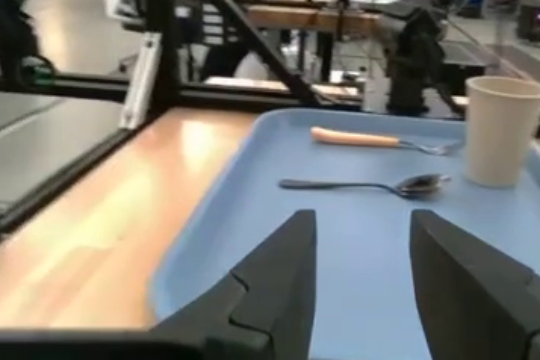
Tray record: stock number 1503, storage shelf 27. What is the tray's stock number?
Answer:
The tray's stock number is 1503.
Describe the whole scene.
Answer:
A blue tray sits on a light wooden table, holding a spoon, a fork with an orange-tan handle and a beige cup. Two dark gripper fingers reach in from the bottom of the view. Behind the table is a cluttered room with dark metal frames and equipment.
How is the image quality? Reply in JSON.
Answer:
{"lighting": "bright, with glare on the table", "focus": "slightly soft", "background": "blurry"}
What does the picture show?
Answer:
It shows a dark gripper over a blue tray with a spoon, a fork and a beige cup on a wooden table.
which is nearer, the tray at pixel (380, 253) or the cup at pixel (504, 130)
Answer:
The tray is closer to the camera.
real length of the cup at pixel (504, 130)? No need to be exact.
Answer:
Roughly 5 in.
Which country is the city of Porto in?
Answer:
Portugal
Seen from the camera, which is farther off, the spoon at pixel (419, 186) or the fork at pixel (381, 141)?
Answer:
The fork is the more distant one.
